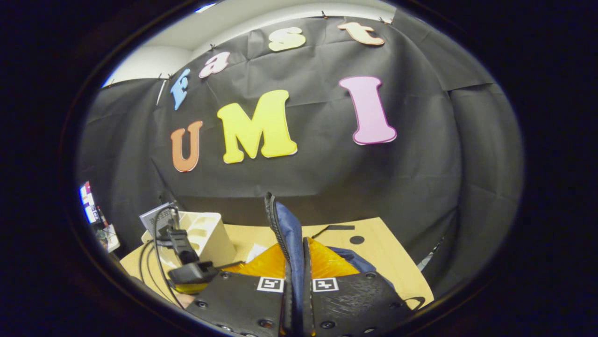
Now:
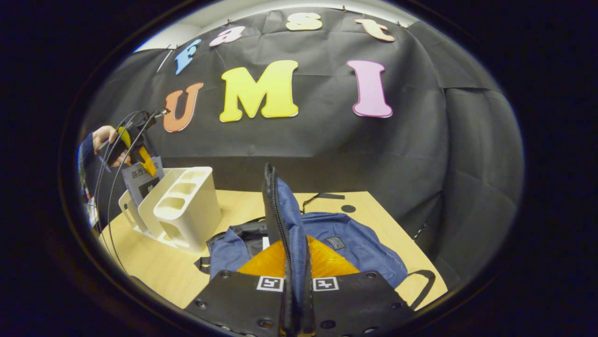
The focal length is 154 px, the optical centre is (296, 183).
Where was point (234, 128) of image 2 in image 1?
[239, 169]
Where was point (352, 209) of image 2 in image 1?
[360, 240]
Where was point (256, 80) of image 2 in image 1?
[250, 117]
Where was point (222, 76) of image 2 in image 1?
[218, 115]
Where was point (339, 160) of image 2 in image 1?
[346, 193]
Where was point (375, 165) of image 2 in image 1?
[385, 193]
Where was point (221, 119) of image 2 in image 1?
[225, 160]
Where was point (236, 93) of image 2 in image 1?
[234, 133]
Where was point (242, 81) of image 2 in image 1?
[237, 119]
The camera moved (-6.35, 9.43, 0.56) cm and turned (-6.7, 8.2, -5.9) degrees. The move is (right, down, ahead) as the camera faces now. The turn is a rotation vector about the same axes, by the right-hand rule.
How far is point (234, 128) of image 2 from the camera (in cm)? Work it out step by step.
Match in image 1: (239, 169)
Lens distortion: too large to triangulate
Depth ~ 58.4 cm
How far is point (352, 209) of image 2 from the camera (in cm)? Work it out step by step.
Match in image 1: (360, 240)
Lens distortion: too large to triangulate
Depth ~ 52.9 cm
